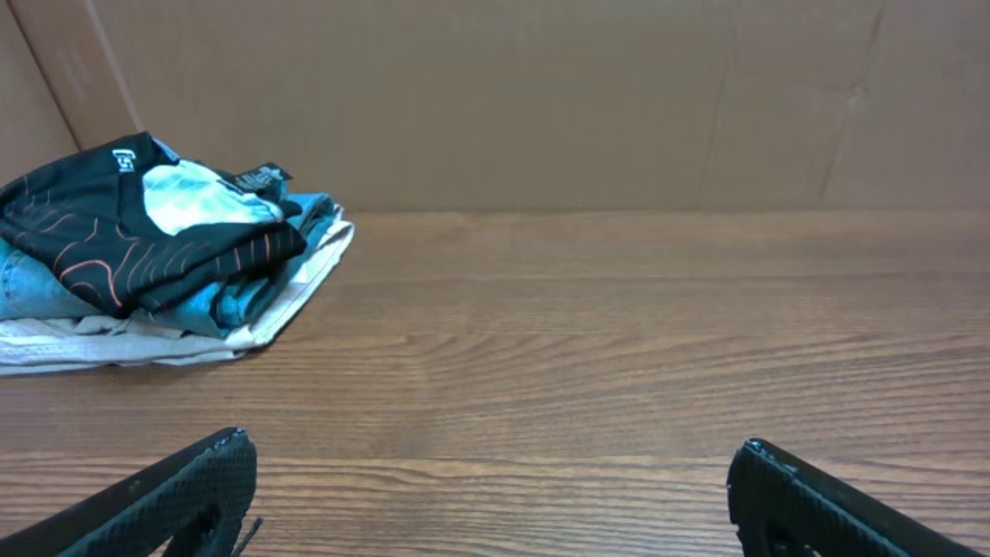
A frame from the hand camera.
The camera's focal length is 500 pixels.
Query: Would panning the wrist camera slightly right bring the black fabric seen at (x=78, y=223) nearer the image centre?
Result: no
Query: If the image were mistakenly rotated a full 360 degrees, which side of centre would the black fabric seen at (x=78, y=223) land on, left or right?
Result: left
